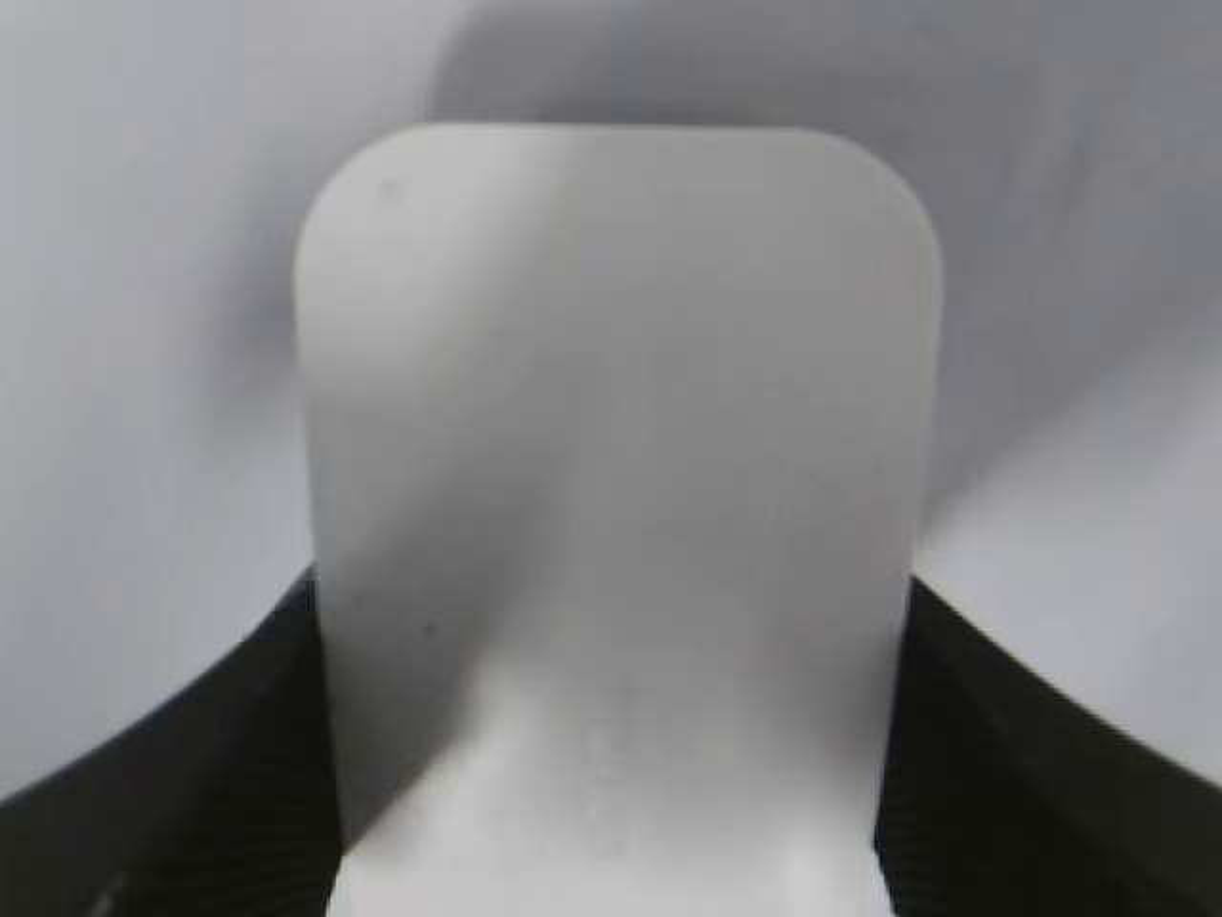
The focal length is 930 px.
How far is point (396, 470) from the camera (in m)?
0.092
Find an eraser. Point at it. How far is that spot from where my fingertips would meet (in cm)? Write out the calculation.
Where the fingertips would meet: at (606, 620), depth ≈ 12.1 cm
Eraser: at (611, 499), depth ≈ 9.3 cm
Forward = object depth - fingertip depth = 9.3 - 12.1 = -2.8 cm
Right of the fingertips ≈ 0.1 cm
Down from the fingertips ≈ -1.8 cm
Total distance = √(forward² + right² + down²) = √((-2.8)² + 0.1² + (-1.8)²) = 3.3 cm
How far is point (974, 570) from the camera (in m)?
0.158
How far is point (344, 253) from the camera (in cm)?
8.9
